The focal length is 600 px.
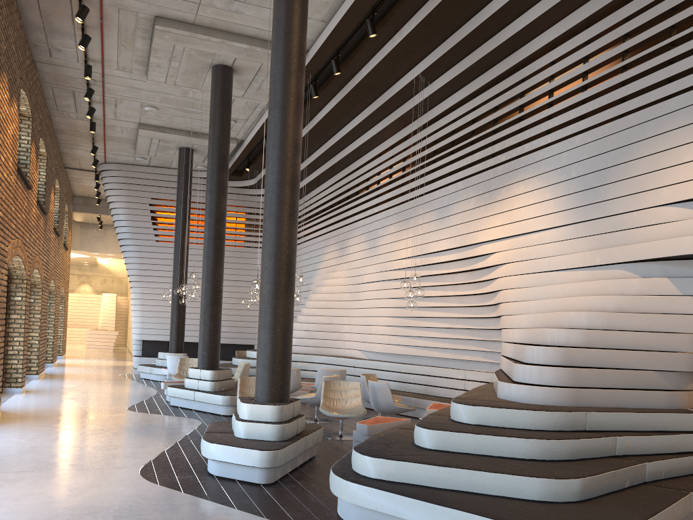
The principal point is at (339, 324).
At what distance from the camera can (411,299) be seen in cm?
928

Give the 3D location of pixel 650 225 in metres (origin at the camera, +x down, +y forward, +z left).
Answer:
(-1.01, 6.09, -3.17)

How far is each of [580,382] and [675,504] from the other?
4.48 ft

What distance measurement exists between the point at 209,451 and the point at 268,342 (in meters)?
1.24

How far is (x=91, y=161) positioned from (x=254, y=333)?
7.11 m

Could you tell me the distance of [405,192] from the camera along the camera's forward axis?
11.3 metres

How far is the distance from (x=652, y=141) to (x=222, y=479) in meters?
5.47

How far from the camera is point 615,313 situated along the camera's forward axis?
19.0ft

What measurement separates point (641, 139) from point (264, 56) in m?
6.35

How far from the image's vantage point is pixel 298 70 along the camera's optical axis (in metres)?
6.28

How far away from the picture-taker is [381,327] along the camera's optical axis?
11.9m

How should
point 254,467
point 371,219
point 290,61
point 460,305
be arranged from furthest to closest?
point 371,219
point 460,305
point 290,61
point 254,467

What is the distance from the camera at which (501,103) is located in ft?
28.3

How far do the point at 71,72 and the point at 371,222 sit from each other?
646 cm

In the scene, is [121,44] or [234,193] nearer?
[121,44]

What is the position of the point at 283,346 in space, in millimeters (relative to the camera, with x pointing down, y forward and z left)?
(227, 6242, 582)

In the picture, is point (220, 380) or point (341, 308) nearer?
point (220, 380)

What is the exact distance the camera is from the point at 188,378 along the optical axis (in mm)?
10457

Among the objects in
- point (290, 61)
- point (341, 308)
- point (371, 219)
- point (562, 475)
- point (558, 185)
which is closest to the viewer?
point (562, 475)

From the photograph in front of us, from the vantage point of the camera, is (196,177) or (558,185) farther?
(196,177)

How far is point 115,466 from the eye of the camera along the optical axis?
6.10m

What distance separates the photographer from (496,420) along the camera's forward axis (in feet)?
16.6

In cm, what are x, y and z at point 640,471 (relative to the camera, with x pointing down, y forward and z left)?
(117, 477, -240)
